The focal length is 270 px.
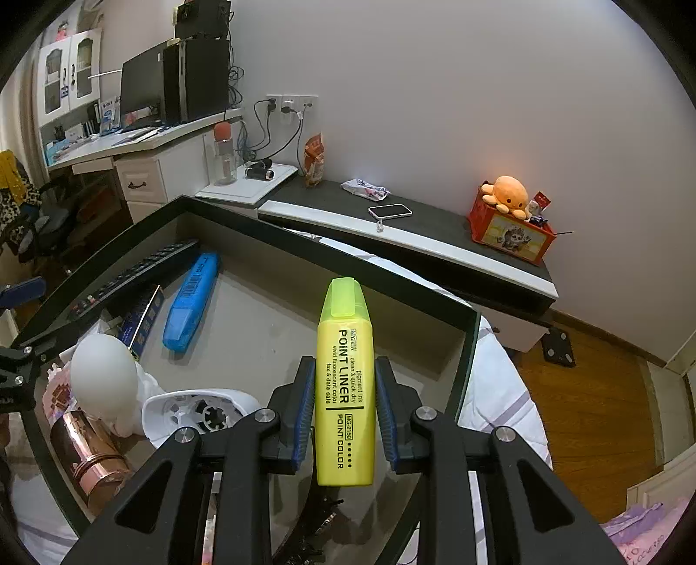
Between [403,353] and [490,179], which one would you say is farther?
[490,179]

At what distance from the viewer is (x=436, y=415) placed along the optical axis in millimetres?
75

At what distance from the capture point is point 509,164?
847 mm

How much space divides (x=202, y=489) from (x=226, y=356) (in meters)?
0.124

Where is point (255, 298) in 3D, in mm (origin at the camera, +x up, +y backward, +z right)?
(-1, -210, -70)

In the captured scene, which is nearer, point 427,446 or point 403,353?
point 427,446

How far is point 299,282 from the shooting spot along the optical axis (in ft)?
0.656

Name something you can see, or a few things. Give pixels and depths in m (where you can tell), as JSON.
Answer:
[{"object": "low dark shelf", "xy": [436, 226], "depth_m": 0.949}, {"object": "red box", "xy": [509, 232], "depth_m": 0.841}, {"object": "yellow highlighter", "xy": [346, 381], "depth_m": 0.105}, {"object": "copper-coloured cylinder", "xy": [88, 451]}]

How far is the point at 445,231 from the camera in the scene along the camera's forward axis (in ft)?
3.071

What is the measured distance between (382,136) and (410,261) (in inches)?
21.44

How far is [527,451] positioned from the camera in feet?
0.180

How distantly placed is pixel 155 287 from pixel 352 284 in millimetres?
168

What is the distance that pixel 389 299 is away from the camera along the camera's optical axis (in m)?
0.174

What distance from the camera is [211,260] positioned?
0.714ft

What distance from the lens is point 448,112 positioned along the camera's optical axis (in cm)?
79.2

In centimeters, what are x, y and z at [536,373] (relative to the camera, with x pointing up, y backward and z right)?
(-36.0, -98.8, 91.4)

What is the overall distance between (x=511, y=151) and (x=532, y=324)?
2.298ft

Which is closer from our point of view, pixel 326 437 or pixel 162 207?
pixel 326 437
